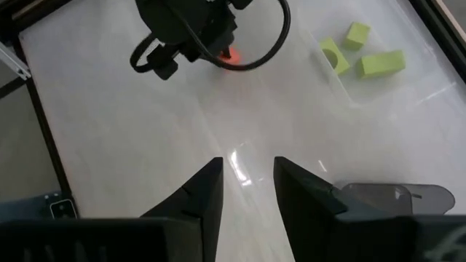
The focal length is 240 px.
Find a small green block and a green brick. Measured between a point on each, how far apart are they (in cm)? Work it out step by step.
Small green block: at (340, 65), depth ≈ 38.0 cm
Green brick: at (381, 65), depth ≈ 36.6 cm
Offset across the image ≈ 5.8 cm
Depth offset = 38.0 - 36.6 = 1.4 cm
Straight-line distance = sqrt(offset across the image^2 + depth offset^2) = sqrt(5.8^2 + 1.4^2) = 6.0 cm
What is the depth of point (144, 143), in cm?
46.2
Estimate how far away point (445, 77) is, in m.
0.376
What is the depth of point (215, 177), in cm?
8.3
